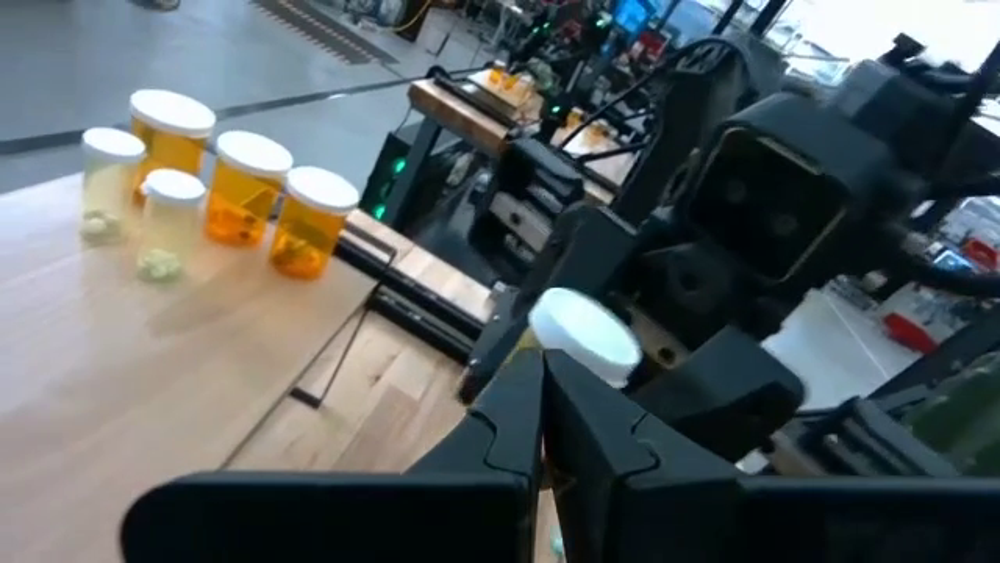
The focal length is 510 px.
The answer for where the white cap at x=167, y=110 is vertically in the image relative to the translucent yellow-orange bottle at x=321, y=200 is up.
Measured against the translucent yellow-orange bottle, the white cap at x=167, y=110 falls to the left in the image.
